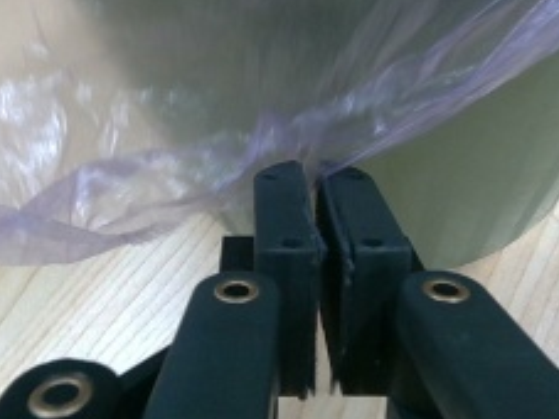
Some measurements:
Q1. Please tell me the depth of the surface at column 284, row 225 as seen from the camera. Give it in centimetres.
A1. The surface at column 284, row 225 sits about 8.8 centimetres away.

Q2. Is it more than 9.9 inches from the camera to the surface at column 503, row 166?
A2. no

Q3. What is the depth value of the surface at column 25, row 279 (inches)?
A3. Roughly 8.1 inches from the viewpoint.

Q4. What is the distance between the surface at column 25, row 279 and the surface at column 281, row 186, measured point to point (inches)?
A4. It comes to 5.8 inches.

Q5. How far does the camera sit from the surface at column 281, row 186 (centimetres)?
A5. It's about 10.2 centimetres away.

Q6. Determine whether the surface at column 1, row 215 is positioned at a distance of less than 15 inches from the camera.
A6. yes

